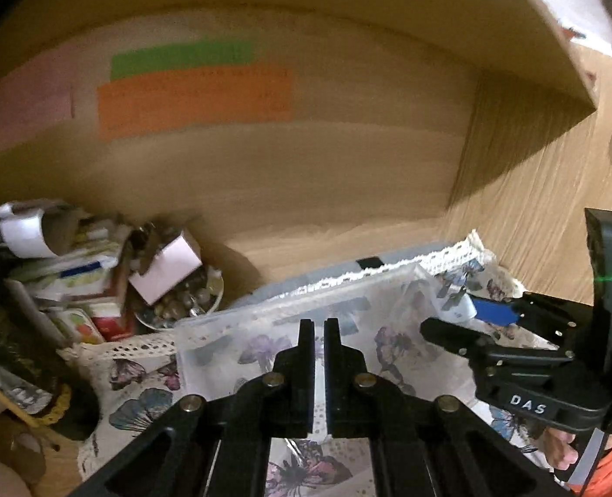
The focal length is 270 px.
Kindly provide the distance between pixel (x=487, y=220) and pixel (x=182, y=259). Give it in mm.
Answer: approximately 446 mm
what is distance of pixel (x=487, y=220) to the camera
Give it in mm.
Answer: approximately 372 mm
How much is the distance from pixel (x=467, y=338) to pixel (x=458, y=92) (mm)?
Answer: approximately 381 mm
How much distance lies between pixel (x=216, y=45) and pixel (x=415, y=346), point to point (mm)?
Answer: approximately 385 mm
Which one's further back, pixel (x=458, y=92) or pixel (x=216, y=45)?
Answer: pixel (x=458, y=92)
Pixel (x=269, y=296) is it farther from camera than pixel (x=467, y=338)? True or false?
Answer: true
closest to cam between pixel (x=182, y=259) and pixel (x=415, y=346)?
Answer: pixel (x=182, y=259)
